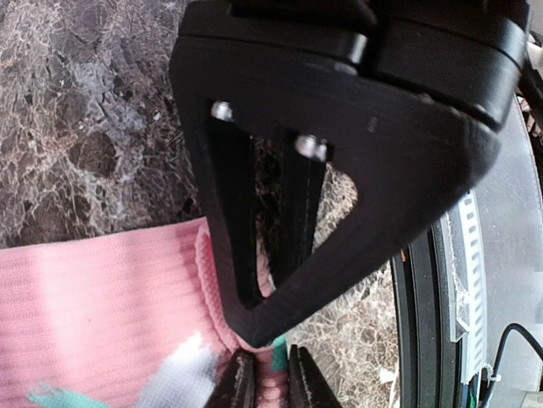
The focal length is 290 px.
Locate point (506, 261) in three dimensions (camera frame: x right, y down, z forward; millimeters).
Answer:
(253, 59, 227)

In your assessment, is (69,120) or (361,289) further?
(361,289)

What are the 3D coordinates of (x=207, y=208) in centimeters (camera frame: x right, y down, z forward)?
(-1.4, 0.1, 7.2)

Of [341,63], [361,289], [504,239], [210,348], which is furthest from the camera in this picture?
[504,239]

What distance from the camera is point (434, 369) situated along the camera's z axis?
15.2cm

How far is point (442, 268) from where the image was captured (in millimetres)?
165

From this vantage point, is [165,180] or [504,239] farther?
[504,239]

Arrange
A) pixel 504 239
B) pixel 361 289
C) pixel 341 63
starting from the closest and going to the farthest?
pixel 341 63 < pixel 361 289 < pixel 504 239

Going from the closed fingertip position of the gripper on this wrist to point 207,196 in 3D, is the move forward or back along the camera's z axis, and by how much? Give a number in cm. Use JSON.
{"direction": "back", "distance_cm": 2.2}

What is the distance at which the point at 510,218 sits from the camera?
247mm

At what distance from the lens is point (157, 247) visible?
0.290 feet

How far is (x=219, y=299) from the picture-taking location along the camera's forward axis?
0.306 ft

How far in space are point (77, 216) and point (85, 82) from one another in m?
0.049

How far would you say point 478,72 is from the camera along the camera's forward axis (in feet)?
0.084

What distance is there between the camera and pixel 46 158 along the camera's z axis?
0.256 ft

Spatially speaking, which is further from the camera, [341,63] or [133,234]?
[133,234]

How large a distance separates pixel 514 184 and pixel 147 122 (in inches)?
15.72

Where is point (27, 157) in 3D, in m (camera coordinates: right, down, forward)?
(-0.080, -0.016, 0.075)

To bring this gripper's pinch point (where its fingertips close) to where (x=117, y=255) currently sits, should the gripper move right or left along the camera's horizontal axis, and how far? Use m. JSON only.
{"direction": "left", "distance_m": 0.047}

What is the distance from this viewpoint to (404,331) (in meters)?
0.141

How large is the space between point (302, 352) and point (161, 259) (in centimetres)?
5.4

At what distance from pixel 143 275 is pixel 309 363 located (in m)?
0.057

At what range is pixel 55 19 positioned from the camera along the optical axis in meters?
0.082

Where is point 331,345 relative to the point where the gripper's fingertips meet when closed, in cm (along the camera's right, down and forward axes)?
(2.7, 0.8, 2.5)

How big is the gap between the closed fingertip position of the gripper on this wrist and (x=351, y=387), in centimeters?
5.9

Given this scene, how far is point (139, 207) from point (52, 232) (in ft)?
0.104

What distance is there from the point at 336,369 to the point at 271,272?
0.059 metres
